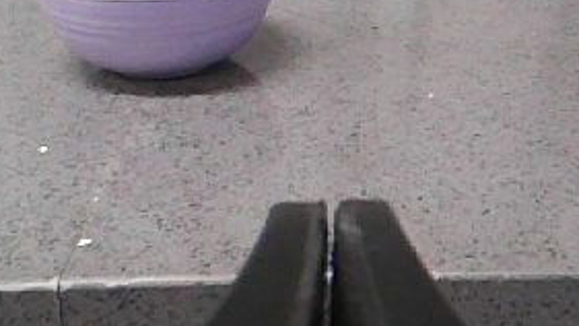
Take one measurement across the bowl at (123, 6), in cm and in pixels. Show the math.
Physical size ≈ 11.6 cm
Endpoints: (42, 6), (266, 6)
Apparent size = 266 - 42 = 224 px
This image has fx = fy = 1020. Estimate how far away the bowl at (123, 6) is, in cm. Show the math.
Depth = focal length * physical size / apparent size = 1020 * 11.6 / 224 = 52.8 cm
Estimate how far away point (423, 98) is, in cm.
52.3
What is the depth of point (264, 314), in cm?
8.9
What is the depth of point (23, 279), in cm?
37.3
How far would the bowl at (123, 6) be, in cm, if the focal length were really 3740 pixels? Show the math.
Depth = focal length * physical size / apparent size = 3740 * 11.6 / 224 = 193.7 cm
